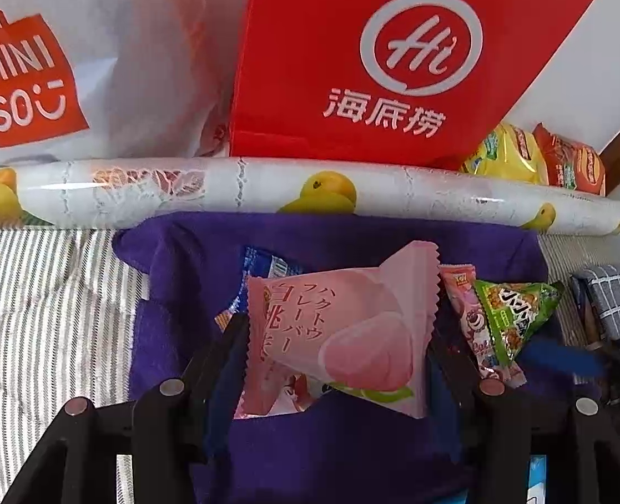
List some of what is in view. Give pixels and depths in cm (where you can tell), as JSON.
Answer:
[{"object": "blue wrapper", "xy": [260, 267], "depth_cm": 23.1}, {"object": "green triangular snack bag", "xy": [515, 312], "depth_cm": 23.1}, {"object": "red haidilao paper bag", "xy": [391, 14], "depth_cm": 16.0}, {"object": "duck-print roll", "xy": [280, 186], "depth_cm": 21.9}, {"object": "striped bedding", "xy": [18, 319]}, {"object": "pink peach-print snack packet", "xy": [340, 332], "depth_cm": 9.3}]

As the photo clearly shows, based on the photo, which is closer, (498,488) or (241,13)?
(498,488)

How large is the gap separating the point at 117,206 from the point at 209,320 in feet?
0.316

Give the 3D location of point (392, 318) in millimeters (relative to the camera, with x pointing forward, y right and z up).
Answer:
(93, 23, -19)

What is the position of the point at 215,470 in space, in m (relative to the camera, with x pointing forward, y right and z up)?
(0.162, -0.056, -0.127)

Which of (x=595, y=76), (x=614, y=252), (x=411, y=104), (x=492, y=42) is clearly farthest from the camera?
(x=614, y=252)

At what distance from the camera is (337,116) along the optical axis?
0.238 metres

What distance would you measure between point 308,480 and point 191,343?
0.114 meters

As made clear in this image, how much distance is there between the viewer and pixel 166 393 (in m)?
0.073

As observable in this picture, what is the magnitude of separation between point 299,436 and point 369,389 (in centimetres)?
14.0

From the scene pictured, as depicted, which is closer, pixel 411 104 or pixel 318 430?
pixel 318 430

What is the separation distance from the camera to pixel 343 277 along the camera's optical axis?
4.19 inches

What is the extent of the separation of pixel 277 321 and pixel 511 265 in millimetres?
281

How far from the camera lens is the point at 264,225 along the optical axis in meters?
0.232

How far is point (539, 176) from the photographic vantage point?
0.362 m

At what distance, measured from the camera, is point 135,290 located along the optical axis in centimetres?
21.9

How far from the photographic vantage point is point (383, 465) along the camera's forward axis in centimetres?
19.6

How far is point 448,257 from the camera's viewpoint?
0.286m
